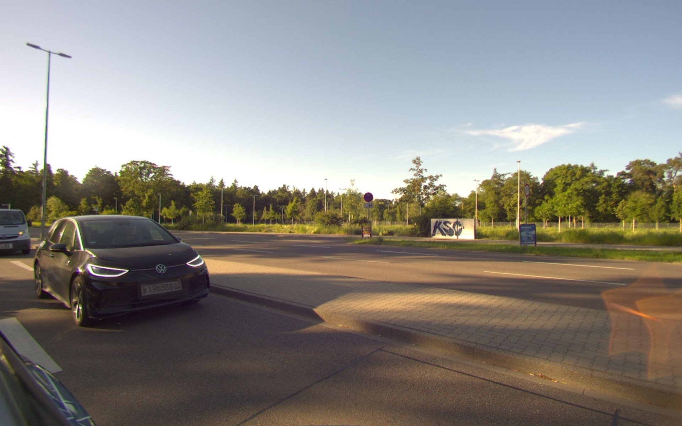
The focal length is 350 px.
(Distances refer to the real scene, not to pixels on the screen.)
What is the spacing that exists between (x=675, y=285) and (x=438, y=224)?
18668 mm

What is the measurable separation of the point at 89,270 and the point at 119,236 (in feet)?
7.14

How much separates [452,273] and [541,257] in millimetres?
6773

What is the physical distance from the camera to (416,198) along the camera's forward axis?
29.6 metres

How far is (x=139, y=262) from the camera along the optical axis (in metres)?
5.26

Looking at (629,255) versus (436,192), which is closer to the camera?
(629,255)

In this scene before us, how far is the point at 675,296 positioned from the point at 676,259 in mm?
8295

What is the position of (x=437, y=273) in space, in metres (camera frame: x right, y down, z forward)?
(2.61, 1.55, 9.08)

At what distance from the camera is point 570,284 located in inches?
295

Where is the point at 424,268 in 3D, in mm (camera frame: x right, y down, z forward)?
(2529, 1583, 10117)

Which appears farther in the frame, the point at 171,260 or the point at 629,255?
the point at 629,255

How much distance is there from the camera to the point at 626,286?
285 inches

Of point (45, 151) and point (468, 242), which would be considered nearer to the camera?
point (468, 242)

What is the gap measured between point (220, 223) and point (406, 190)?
2798 centimetres

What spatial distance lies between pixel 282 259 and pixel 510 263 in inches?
304

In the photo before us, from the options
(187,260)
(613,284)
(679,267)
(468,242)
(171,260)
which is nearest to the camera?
(171,260)

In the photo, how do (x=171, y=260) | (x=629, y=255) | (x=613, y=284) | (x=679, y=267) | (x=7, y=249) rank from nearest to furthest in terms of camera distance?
(x=171, y=260)
(x=613, y=284)
(x=679, y=267)
(x=629, y=255)
(x=7, y=249)

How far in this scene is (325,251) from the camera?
1602cm

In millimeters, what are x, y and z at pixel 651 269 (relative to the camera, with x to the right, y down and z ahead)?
(8958, 1587, 10038)

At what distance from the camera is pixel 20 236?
49.9 ft

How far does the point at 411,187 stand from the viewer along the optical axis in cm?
2901

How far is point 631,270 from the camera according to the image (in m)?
9.84

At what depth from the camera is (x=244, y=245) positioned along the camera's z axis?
20.2 m
